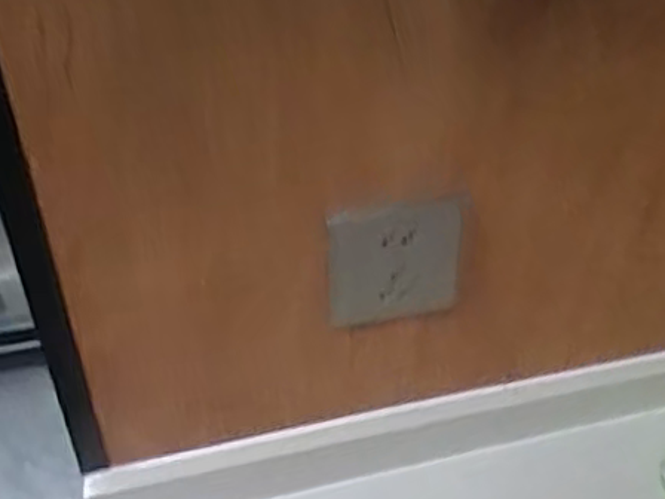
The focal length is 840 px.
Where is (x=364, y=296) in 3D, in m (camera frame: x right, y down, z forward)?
(0.020, 0.030, 0.535)

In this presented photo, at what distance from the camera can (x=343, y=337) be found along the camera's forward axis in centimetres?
56.2

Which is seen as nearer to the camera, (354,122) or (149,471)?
(354,122)

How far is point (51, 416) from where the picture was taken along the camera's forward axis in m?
1.601

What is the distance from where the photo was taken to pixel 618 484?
60.2 centimetres

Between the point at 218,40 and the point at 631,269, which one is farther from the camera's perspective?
the point at 631,269

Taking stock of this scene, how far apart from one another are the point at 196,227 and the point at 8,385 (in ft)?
4.207

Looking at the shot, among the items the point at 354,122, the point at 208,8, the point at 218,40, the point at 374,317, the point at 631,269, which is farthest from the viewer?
the point at 631,269

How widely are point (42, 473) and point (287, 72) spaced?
136.4 cm

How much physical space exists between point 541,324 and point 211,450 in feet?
0.829

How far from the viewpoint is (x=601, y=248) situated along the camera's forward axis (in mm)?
583

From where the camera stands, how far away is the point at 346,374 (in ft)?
1.938

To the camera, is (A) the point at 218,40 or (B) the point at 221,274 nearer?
(A) the point at 218,40

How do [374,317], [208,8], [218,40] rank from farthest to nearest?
[374,317]
[218,40]
[208,8]

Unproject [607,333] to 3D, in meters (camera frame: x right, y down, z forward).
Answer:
(0.211, 0.064, 0.632)

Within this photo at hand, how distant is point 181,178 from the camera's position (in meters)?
0.494

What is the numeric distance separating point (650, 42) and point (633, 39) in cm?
1.5

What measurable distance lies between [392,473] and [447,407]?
2.49 inches

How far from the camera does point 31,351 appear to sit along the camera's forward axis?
1605mm

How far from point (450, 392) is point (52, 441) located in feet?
3.806

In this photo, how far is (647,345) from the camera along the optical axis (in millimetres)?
645

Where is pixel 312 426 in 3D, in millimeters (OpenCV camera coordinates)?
(-14, 125, 595)

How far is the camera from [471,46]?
0.468m
